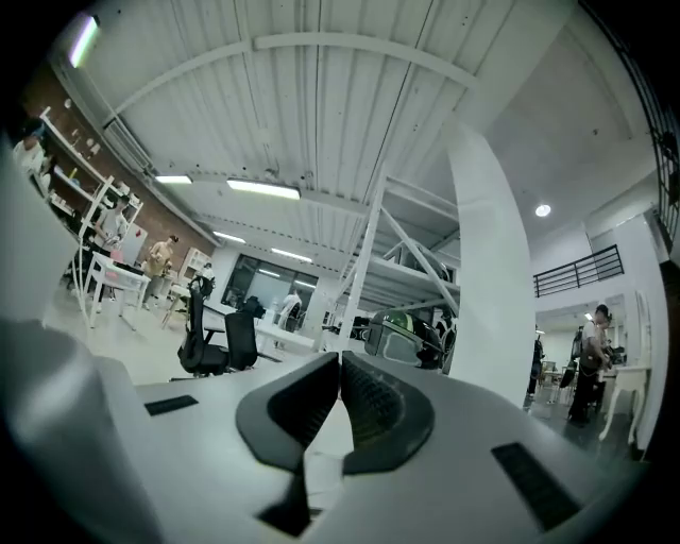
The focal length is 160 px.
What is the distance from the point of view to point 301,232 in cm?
372.3

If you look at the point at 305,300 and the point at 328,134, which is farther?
the point at 305,300

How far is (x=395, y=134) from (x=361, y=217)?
3.985 feet

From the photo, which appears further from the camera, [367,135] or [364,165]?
[364,165]

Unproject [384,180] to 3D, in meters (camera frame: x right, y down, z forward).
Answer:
(0.211, -0.477, 0.736)

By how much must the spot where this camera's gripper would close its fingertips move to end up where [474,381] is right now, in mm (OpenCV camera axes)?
(436, 298, 269)

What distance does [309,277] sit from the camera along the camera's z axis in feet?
17.215

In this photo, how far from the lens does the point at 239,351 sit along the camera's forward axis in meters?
0.980

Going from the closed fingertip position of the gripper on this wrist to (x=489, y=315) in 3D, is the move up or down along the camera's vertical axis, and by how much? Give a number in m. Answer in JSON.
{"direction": "down", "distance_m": 0.085}

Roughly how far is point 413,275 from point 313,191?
2187mm

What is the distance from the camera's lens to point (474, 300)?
50.2cm

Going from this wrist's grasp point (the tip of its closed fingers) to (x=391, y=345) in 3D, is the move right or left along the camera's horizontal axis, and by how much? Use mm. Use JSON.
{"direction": "right", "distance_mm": 223}

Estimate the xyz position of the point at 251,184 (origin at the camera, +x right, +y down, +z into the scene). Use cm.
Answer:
(-125.5, -123.7, 187.7)

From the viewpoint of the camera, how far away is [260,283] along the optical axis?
4.995 meters

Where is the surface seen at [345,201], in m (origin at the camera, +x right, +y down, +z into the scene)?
(0.051, -1.091, 2.291)

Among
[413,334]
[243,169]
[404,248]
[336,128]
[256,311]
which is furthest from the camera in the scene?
[256,311]

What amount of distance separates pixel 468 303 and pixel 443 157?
160.3cm

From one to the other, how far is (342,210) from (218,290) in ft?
16.999

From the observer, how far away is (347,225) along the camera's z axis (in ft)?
9.834

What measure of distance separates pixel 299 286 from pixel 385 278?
4.623 m

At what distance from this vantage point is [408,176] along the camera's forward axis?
65.16 inches

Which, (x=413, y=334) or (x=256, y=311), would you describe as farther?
(x=256, y=311)

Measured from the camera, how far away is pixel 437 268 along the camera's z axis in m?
0.784

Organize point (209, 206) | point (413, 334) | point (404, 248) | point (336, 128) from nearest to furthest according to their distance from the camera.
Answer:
1. point (413, 334)
2. point (404, 248)
3. point (336, 128)
4. point (209, 206)

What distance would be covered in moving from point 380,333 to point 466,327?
0.360 m

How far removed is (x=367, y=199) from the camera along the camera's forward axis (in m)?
2.214

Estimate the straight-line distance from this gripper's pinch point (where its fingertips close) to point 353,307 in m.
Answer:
0.459
